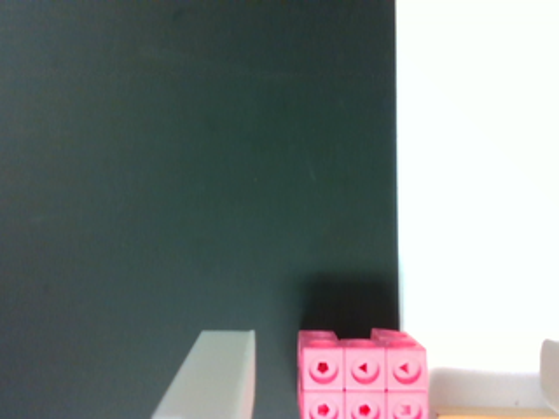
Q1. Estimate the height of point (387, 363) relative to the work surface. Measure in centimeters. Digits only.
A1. 4.0

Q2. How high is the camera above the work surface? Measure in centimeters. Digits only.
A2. 29.5

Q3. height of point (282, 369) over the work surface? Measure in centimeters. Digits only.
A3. 0.0

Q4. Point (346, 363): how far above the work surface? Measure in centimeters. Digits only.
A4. 4.0

